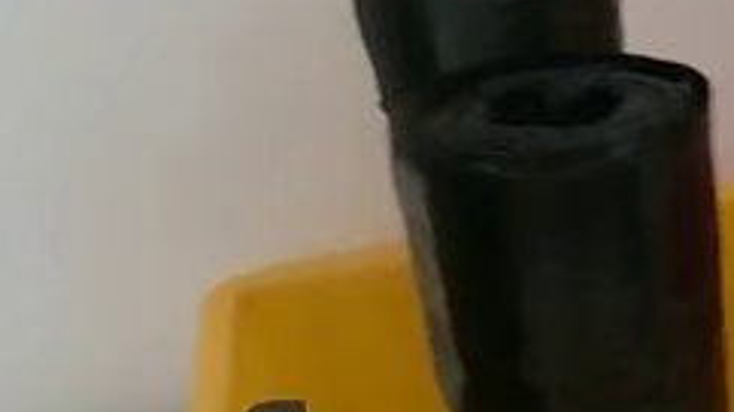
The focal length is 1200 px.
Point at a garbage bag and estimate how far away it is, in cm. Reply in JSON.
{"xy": [580, 310], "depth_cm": 18.1}
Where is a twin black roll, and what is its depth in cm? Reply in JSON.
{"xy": [498, 4], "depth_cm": 21.3}
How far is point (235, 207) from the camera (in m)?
0.402
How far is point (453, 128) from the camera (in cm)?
18.4
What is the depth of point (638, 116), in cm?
18.0
